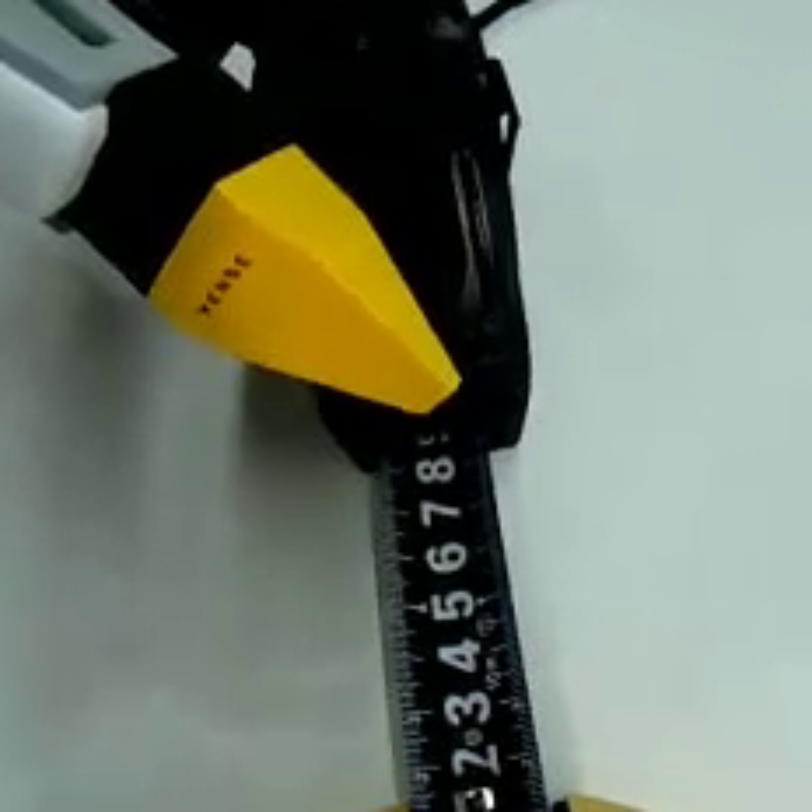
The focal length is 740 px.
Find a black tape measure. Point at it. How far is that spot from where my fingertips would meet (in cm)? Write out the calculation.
Where the fingertips would meet: pixel (522, 798), depth ≈ 12.5 cm
Black tape measure: pixel (442, 575), depth ≈ 13.0 cm
Ahead = object depth - fingertip depth = 13.0 - 12.5 = 0.5 cm
Right of the fingertips ≈ -1.4 cm
Down from the fingertips ≈ -4.1 cm
Total distance = sqrt(ahead^2 + right^2 + down^2) = sqrt(0.5^2 + (-1.4)^2 + (-4.1)^2) = 4.4 cm
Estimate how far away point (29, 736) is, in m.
0.136
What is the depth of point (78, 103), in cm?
8.0
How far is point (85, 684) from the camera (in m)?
0.142
